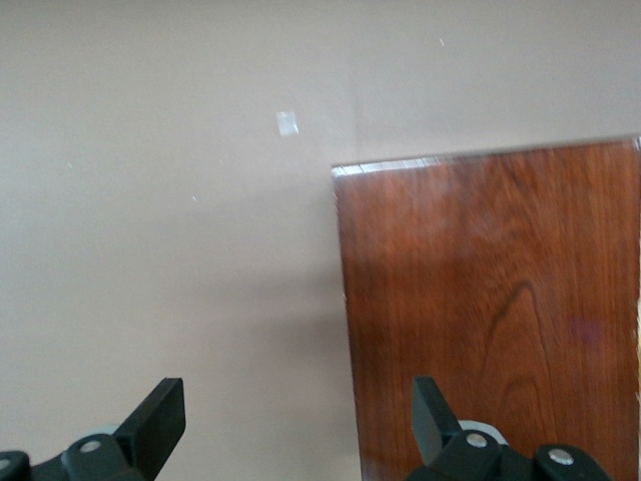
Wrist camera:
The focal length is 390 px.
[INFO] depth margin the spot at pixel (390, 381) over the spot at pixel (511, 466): 25 cm
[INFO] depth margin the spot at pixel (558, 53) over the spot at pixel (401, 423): 14 cm
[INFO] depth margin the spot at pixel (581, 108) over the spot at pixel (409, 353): 16 cm
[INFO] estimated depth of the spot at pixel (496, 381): 35 cm
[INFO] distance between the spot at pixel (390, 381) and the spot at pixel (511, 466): 26 cm
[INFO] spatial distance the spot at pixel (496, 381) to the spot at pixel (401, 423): 9 cm
